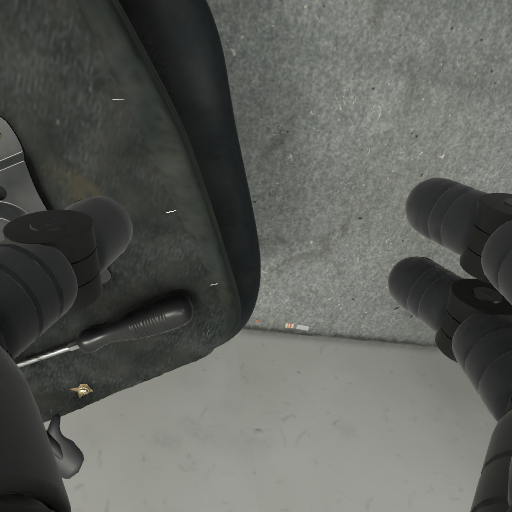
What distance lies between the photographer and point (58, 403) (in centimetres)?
52.5

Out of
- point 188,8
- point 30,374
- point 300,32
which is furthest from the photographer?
point 300,32

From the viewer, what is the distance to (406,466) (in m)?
0.971

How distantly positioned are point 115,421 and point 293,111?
2.563 ft

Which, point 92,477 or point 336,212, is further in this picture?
point 336,212

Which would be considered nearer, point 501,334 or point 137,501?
point 501,334

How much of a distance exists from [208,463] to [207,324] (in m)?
0.509

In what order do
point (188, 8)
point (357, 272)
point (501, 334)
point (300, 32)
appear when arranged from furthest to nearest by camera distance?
point (357, 272), point (300, 32), point (188, 8), point (501, 334)

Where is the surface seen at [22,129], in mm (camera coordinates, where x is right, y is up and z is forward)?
(-197, 107, 357)

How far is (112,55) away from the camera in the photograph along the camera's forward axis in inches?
13.34

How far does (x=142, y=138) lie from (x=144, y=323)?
0.187m

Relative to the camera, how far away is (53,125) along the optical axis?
358 mm

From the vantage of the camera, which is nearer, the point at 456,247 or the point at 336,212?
the point at 456,247

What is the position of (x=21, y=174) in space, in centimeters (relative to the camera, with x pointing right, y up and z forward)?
(-20.5, 7.1, 36.8)

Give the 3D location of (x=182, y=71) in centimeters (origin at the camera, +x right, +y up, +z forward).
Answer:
(-7.5, 18.9, 43.3)

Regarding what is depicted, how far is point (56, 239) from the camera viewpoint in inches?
4.53

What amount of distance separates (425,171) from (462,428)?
0.683m

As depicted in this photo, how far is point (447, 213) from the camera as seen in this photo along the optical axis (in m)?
0.129

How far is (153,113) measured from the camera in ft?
1.205

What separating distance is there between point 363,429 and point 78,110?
967mm

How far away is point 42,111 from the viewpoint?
13.85 inches

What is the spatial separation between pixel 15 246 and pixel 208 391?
0.976 m

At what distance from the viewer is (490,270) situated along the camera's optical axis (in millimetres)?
113
